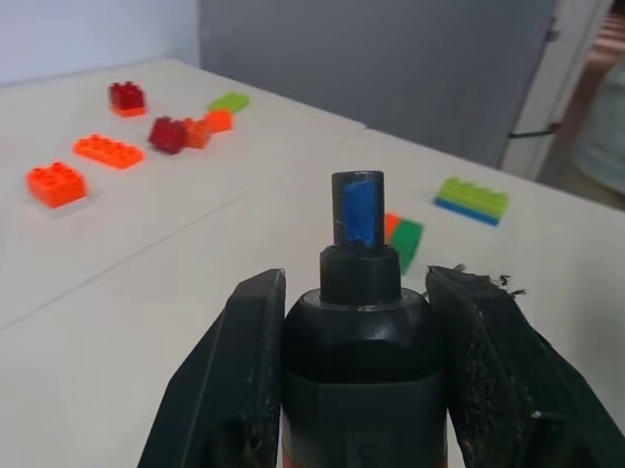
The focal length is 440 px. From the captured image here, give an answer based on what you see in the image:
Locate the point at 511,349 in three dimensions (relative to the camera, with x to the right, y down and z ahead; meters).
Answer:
(0.029, 0.017, 0.064)

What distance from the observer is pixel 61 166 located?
14.14 inches

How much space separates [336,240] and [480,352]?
0.110 ft

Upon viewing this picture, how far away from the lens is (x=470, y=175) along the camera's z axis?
49.4 cm

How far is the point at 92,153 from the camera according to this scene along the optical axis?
0.427 meters

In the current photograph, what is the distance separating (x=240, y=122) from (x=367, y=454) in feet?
1.675

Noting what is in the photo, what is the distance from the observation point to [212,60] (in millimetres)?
821

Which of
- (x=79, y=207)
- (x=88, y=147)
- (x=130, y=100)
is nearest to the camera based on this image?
(x=79, y=207)

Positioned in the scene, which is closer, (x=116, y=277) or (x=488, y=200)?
(x=116, y=277)

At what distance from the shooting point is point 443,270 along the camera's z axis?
0.091m

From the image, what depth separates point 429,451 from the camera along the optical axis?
0.079 metres

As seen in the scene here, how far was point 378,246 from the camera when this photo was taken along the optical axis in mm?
84

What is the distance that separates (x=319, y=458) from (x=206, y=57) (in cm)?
85.2

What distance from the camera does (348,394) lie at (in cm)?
7.6

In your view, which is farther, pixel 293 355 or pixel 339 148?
pixel 339 148

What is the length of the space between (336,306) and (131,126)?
49.2cm

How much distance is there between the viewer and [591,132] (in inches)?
31.85

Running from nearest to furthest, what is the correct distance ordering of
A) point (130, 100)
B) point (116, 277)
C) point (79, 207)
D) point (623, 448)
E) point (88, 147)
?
point (623, 448)
point (116, 277)
point (79, 207)
point (88, 147)
point (130, 100)

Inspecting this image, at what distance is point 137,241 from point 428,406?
30.1 centimetres

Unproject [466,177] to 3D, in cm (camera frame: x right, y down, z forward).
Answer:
(17.1, -6.3, 48.6)

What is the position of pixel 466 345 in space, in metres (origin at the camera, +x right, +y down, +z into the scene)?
(0.026, 0.019, 0.073)
